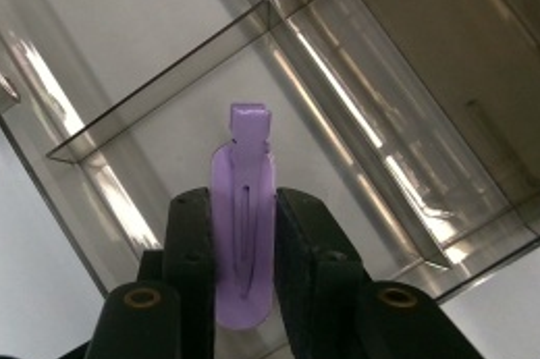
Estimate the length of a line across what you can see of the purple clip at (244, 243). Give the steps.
True size ≈ 4.9 cm
Opposite edges: (238, 104), (249, 326)
Apparent size = √((249 − 238)² + (326 − 104)²) = 222 px
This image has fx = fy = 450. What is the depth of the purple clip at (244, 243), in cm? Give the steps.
Depth = focal length × true size / apparent size = 450 × 4.9 / 222 = 9.9 cm
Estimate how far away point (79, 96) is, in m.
0.125
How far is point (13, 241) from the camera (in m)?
0.128
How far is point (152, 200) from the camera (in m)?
0.123
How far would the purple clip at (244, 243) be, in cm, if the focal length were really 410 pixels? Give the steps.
Depth = focal length × true size / apparent size = 410 × 4.9 / 222 = 9.0 cm
